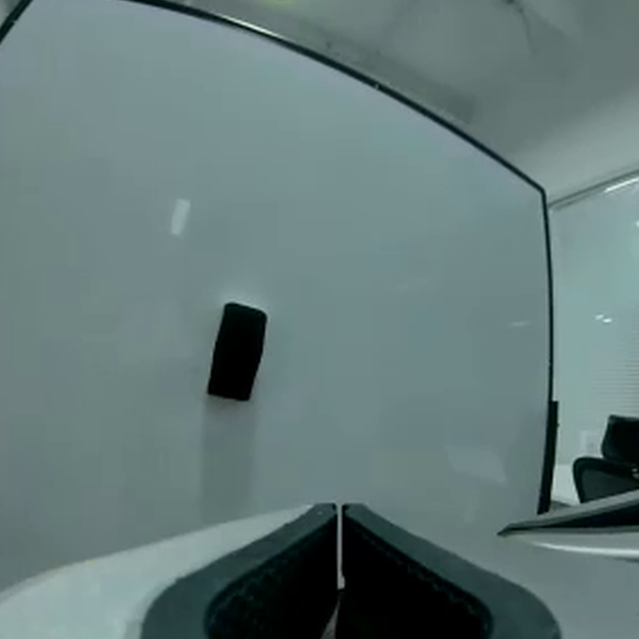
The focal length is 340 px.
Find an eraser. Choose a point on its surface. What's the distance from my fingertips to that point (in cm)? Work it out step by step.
Where the fingertips would meet: at (360, 497), depth: about 11.0 cm
Eraser: at (234, 352), depth: about 38.7 cm
Forward = object depth - fingertip depth = 38.7 - 11.0 = 27.7 cm
Right of the fingertips: about -12.7 cm
Down from the fingertips: about -4.0 cm
Distance = sqrt(forward^2 + right^2 + down^2) = sqrt(27.7^2 + (-12.7)^2 + (-4.0)^2) = 30.7 cm
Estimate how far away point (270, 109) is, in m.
0.435
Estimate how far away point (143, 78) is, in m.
0.350
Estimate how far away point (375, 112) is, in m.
0.524
